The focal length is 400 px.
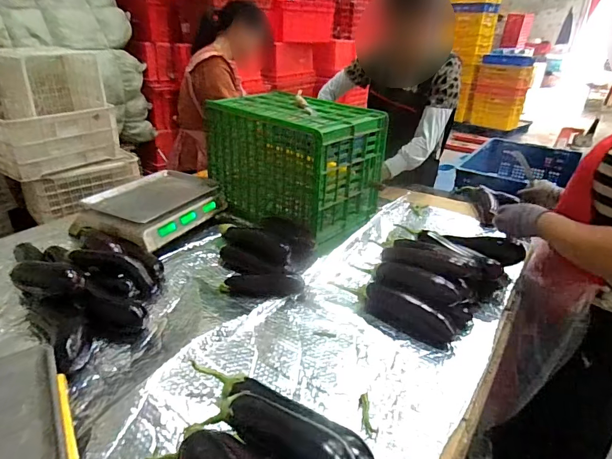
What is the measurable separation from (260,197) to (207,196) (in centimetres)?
16.0

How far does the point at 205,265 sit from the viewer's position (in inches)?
39.86

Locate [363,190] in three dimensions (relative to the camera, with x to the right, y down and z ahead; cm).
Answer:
(17.5, -11.9, 122.1)

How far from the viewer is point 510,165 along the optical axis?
176.8 centimetres

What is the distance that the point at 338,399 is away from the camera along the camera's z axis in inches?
26.27

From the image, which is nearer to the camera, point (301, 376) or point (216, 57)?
point (301, 376)

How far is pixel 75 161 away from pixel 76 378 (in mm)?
2107

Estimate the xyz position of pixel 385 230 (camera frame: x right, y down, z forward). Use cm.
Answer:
(23.5, 0.4, 117.7)

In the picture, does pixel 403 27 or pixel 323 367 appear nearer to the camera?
pixel 323 367

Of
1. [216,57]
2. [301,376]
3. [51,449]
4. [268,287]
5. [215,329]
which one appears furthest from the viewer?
[216,57]

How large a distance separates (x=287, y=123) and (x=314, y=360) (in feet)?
2.011

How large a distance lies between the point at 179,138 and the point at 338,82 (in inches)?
28.54

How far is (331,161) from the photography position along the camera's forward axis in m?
1.055

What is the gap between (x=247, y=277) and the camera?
96.2 cm

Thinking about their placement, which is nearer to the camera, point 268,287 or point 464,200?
point 268,287

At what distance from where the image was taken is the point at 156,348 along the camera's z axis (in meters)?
0.746

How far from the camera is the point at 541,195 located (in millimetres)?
1219

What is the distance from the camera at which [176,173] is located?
4.406 ft

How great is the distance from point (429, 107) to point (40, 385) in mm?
1350

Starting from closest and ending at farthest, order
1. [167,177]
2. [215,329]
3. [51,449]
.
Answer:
[51,449] → [215,329] → [167,177]

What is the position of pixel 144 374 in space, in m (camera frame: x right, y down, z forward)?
(-0.274, 0.247, 0.682)

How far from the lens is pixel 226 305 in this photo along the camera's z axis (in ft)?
2.859

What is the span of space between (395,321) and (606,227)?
440 mm
